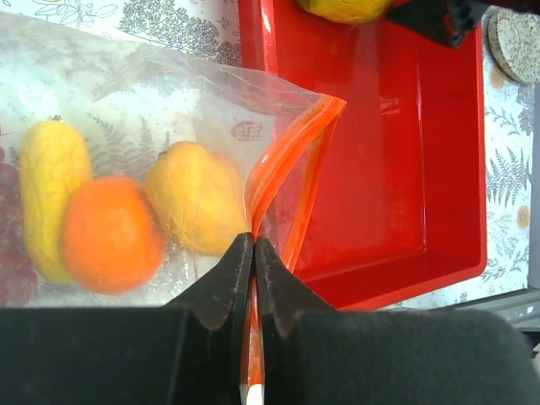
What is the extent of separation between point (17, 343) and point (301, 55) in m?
0.409

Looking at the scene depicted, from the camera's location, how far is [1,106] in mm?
273

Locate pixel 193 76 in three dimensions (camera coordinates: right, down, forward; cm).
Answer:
(-6.9, -11.4, 33.5)

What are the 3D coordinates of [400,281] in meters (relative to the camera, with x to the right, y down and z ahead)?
(0.144, 0.086, 0.418)

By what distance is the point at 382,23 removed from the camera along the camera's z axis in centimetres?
45.4

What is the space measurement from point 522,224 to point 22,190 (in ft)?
2.339

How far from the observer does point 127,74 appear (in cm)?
31.7

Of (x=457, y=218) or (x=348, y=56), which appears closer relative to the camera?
(x=348, y=56)

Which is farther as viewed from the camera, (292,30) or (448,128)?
(448,128)

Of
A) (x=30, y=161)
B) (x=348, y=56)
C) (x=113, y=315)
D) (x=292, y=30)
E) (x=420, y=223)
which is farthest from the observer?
(x=420, y=223)

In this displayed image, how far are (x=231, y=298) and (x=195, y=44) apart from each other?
0.318m

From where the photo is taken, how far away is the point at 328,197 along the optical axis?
425mm

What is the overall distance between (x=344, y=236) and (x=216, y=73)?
0.230m

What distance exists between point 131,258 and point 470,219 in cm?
39.2

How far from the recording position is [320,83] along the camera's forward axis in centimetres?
41.3

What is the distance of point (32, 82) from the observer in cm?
28.2

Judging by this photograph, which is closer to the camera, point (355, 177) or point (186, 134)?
point (186, 134)

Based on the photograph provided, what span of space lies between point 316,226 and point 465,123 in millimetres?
216

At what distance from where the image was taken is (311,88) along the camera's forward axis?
0.407 m

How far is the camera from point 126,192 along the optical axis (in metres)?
0.249

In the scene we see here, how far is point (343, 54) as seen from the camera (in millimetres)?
426

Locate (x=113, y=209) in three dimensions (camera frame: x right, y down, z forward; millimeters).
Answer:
(-102, 4, 240)

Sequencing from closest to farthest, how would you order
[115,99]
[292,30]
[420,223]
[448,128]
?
[115,99] < [292,30] < [448,128] < [420,223]
